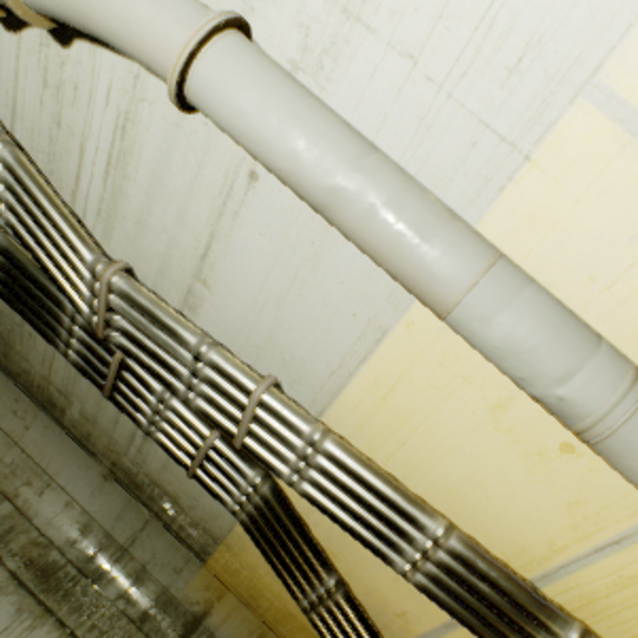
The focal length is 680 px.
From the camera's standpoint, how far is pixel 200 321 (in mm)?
2953

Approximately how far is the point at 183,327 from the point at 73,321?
31.6 inches

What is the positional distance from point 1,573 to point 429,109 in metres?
3.75

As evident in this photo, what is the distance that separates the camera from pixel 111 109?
103 inches

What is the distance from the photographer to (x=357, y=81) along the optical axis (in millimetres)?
1981

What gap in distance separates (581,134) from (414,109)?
46 centimetres

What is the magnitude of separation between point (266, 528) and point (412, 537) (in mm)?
948

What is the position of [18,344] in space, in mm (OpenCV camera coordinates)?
(-1791, 161, 4073)

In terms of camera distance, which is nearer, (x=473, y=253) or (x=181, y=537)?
(x=473, y=253)

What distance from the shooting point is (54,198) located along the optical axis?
2956mm

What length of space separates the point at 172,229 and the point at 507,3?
1.57 m

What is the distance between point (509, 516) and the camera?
247 centimetres

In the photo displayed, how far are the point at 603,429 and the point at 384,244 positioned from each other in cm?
75

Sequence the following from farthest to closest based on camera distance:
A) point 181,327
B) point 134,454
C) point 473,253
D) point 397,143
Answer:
point 134,454 > point 181,327 > point 397,143 > point 473,253

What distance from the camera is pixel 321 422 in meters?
2.83

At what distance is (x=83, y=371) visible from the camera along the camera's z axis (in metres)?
3.53

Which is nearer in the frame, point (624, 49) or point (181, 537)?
point (624, 49)

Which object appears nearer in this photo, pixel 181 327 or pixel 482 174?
pixel 482 174

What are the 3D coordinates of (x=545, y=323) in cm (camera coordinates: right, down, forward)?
(59, 1, 176)

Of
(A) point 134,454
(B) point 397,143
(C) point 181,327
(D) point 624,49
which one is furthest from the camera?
(A) point 134,454

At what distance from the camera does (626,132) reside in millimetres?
1638

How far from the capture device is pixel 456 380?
7.55 feet

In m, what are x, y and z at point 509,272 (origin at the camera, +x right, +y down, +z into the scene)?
(0.51, -0.12, 1.80)
